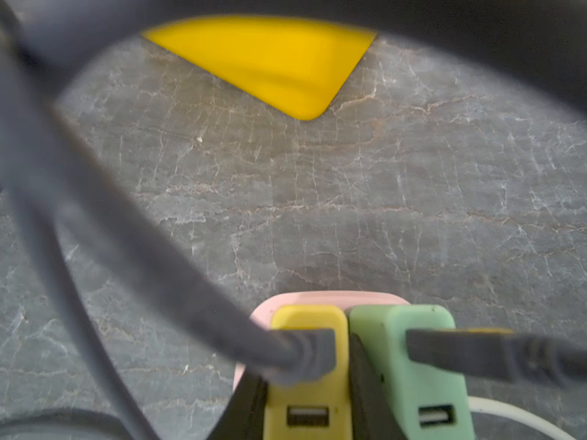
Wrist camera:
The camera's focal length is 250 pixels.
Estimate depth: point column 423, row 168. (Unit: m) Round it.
0.18 metres
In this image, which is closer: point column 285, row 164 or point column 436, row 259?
point column 436, row 259
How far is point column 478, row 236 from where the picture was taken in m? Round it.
0.16 metres
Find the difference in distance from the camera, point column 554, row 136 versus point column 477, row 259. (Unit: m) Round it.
0.03 metres
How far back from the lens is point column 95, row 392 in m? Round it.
0.14 metres
